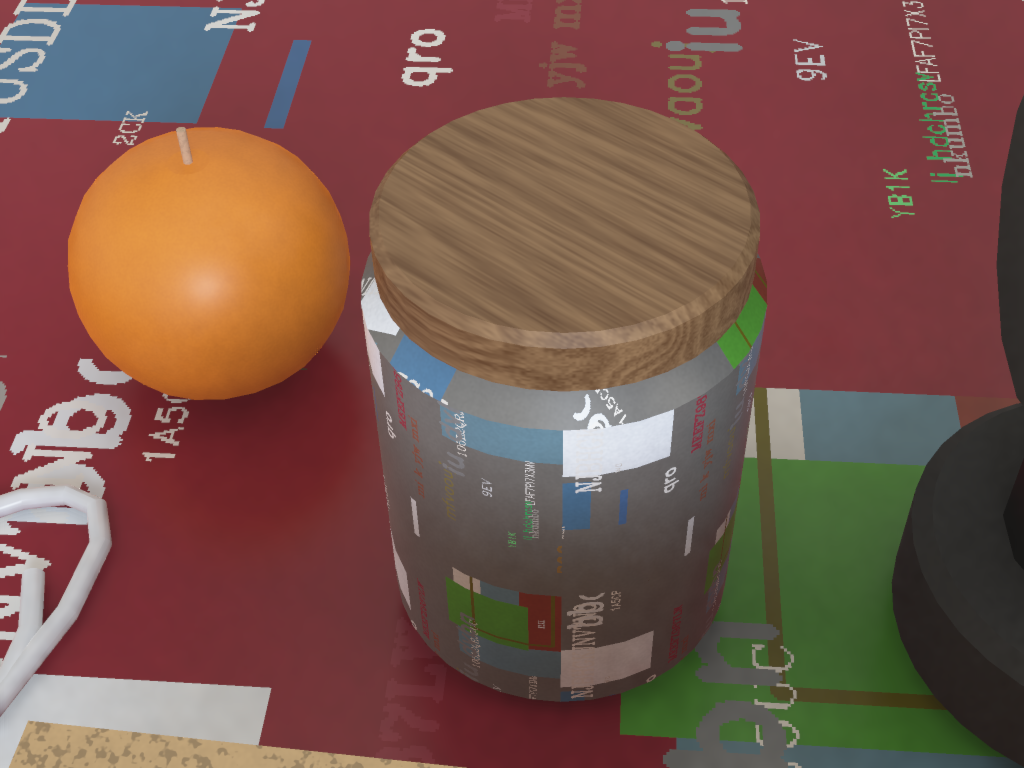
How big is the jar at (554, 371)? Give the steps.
Physical size ≈ 13.7 cm
Opposite edges: (516, 695), (587, 98)
Apparent size = √((587 − 516)² + (695 − 98)²) = 601 px
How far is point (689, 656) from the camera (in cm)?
34.4
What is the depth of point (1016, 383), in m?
0.281
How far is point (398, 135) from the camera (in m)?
0.496
